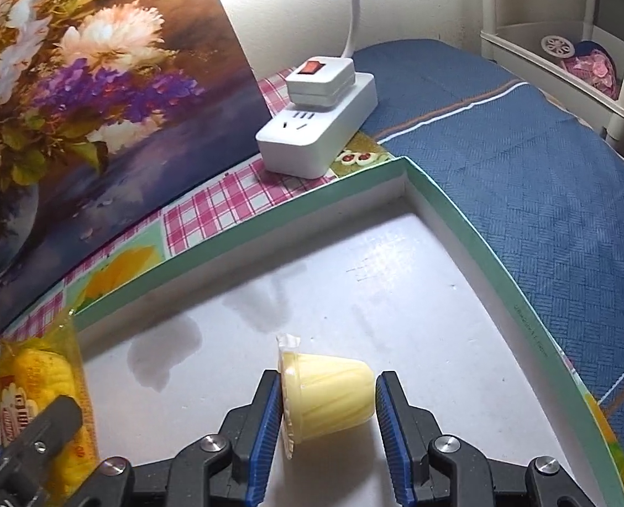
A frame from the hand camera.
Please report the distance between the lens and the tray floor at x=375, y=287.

17.3 centimeters.

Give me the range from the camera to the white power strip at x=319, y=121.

22.1 centimeters.

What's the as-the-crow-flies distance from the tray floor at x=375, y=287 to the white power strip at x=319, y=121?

12.2 centimeters.

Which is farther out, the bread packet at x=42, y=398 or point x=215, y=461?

The bread packet at x=42, y=398.

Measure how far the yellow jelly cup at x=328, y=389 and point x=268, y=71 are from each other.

34.7 centimeters.

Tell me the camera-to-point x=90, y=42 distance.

17.3 centimeters.

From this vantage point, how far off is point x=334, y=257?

19.0 centimeters.

